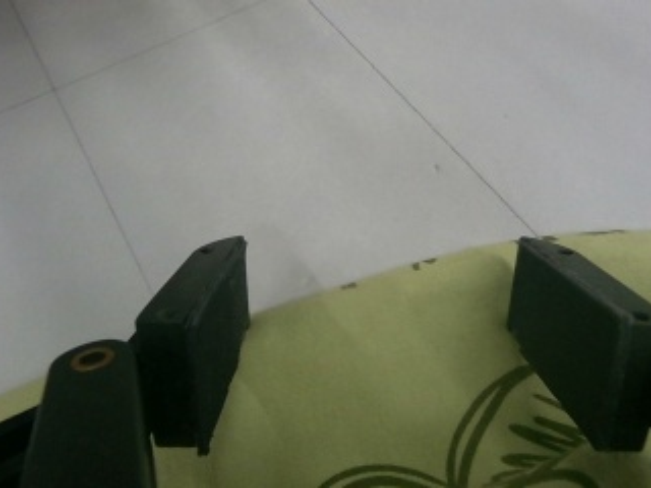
<question>farther from camera: the green cloth at 397,387 than pixel 212,96?</question>
<answer>No</answer>
<question>Distance of pixel 51,159 from the lens in metres? Roughly is fine.</question>
<answer>0.13m</answer>
<question>does the camera sit more than 0.06m from pixel 267,428</question>
<answer>Yes</answer>
<question>How far away does pixel 29,245 sit from the point where this was shot in metres? Roughly is fine.</question>
<answer>0.12m</answer>
<question>which one closer to camera, pixel 251,403 or pixel 47,163?</question>
<answer>Pixel 251,403</answer>
<question>What distance is pixel 580,135 from the camera at in metres? Roughly is fine.</question>
<answer>0.13m</answer>
<question>What is the direct line distance between the green cloth at 397,387 and pixel 51,159 in metres? Roughly is fine.</question>
<answer>0.12m</answer>
